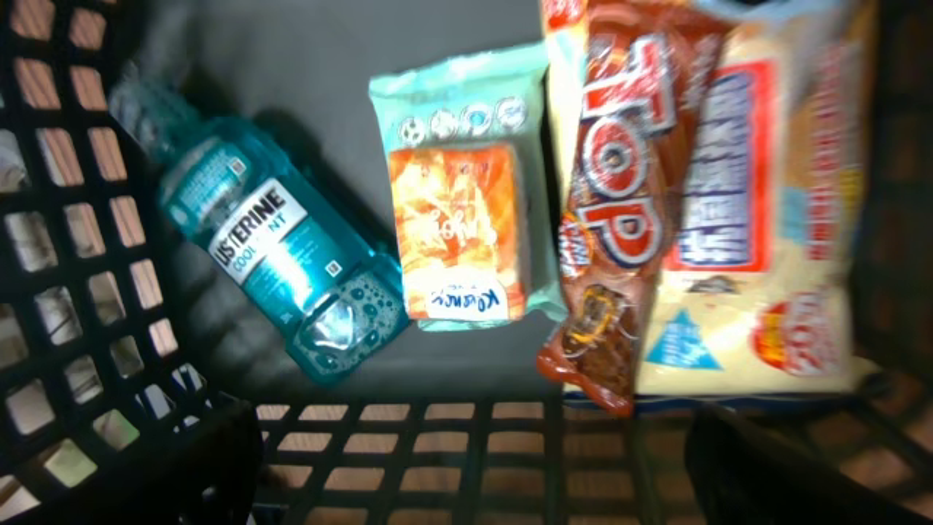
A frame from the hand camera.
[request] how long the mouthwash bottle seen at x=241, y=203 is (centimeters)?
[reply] 17.0
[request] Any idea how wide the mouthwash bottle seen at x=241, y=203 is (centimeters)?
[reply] 6.1
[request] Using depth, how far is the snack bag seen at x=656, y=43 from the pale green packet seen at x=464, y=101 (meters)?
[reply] 0.081
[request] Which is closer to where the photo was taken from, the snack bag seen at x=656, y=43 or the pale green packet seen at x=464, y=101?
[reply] snack bag
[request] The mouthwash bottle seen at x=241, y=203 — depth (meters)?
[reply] 0.223
